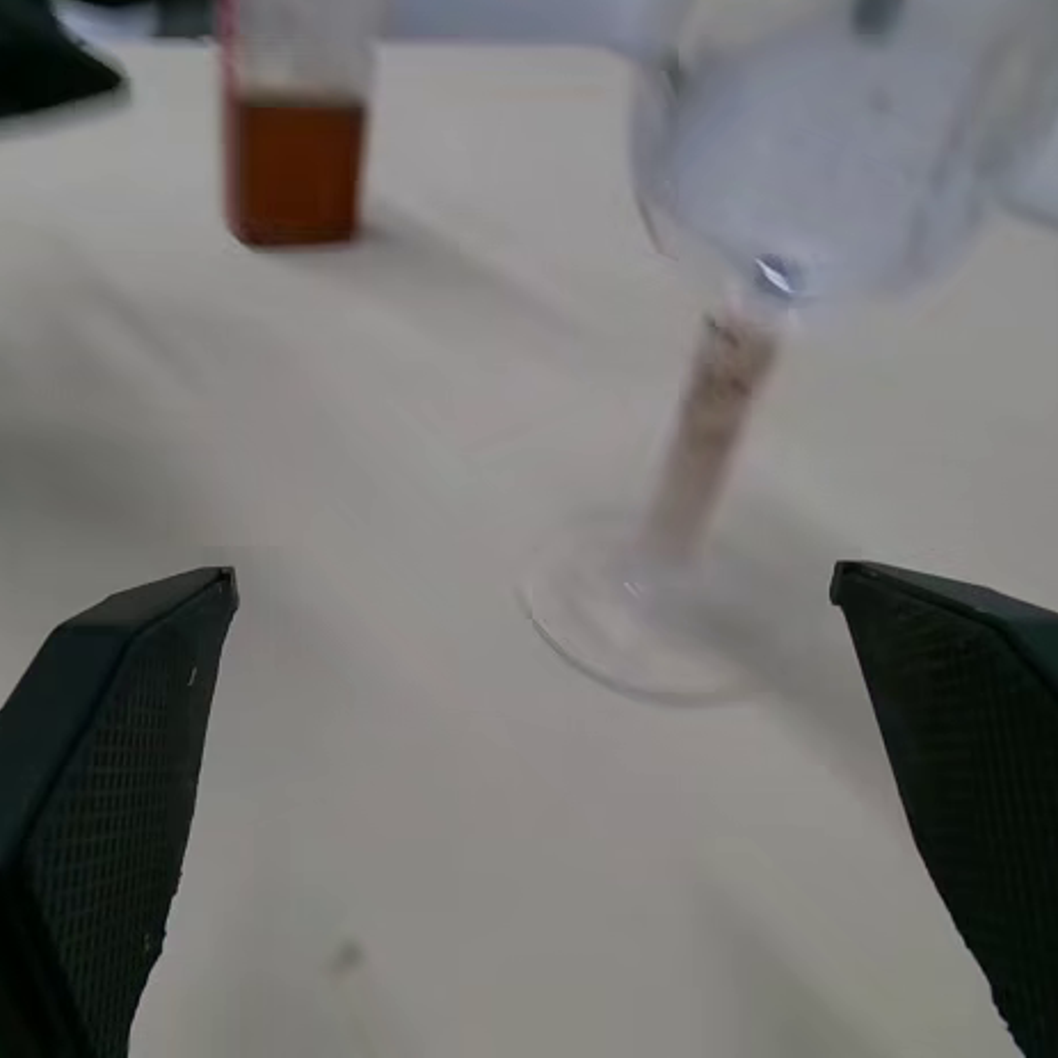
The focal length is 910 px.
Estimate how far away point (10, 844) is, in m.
0.057
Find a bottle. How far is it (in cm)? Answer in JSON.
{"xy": [300, 19], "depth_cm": 34.8}
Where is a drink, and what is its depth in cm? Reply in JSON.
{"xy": [293, 145], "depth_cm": 37.1}
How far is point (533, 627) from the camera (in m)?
0.224
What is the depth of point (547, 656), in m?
0.216
